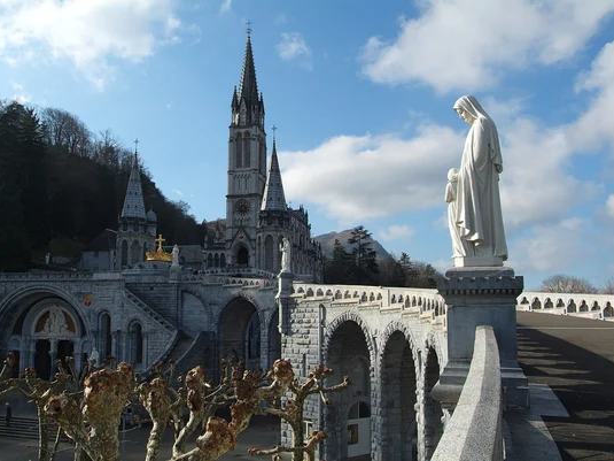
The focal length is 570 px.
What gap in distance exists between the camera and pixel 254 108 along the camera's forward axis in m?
65.7

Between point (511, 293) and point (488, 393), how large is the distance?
2777 mm

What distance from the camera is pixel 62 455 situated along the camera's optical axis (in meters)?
24.7

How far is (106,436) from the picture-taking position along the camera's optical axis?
403 centimetres

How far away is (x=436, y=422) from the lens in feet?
48.6

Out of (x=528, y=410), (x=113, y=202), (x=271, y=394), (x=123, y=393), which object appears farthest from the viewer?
(x=113, y=202)

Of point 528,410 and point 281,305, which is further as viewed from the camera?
point 281,305

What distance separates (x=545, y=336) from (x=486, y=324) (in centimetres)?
895

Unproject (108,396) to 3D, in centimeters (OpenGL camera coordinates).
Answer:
(-139, -115, -400)

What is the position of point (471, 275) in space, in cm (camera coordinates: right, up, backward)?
(176, -48, -614)

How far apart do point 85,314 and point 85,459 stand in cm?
2817

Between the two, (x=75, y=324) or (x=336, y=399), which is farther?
(x=75, y=324)

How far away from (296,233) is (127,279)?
3130 centimetres

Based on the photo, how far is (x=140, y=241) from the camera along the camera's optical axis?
4933 centimetres

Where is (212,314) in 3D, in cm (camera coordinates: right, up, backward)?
(-567, -505, -3455)

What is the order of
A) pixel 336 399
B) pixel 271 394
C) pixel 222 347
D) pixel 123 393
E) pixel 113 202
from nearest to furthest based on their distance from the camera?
pixel 123 393, pixel 271 394, pixel 336 399, pixel 222 347, pixel 113 202

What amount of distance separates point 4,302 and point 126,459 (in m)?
19.5

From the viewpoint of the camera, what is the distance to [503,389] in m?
5.30

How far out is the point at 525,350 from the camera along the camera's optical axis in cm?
1183

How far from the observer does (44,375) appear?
1551 inches

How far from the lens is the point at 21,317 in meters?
39.1

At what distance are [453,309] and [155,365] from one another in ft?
90.3

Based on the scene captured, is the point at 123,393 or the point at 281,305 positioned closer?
the point at 123,393
